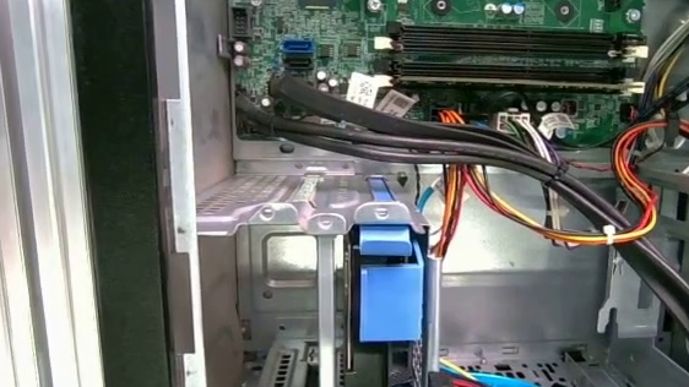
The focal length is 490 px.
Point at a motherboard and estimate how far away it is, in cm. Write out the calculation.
Location: (486, 7)
Endpoints: (231, 21), (640, 21)
Apparent size = 640 − 231 = 409 px
Physical size ≈ 24.0 cm
Distance from the camera = focal length × physical size ÷ apparent size = 490 × 24.0 ÷ 409 = 28.8 cm
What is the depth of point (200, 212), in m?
0.166
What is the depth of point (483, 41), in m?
0.281
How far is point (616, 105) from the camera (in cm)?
30.2
